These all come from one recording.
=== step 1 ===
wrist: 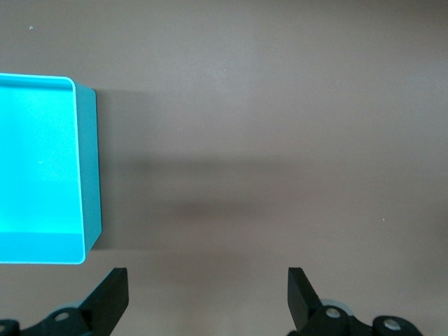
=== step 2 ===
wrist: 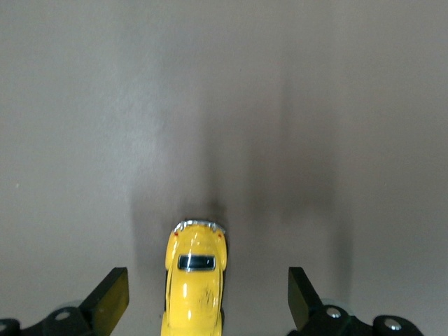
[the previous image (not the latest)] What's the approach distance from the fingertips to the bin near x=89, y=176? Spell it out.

Thirty-four centimetres.

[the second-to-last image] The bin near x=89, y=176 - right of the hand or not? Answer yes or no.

No.

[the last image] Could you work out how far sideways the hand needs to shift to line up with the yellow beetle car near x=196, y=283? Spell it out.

One centimetre left.

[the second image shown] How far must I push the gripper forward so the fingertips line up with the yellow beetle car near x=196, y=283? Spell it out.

Two centimetres.

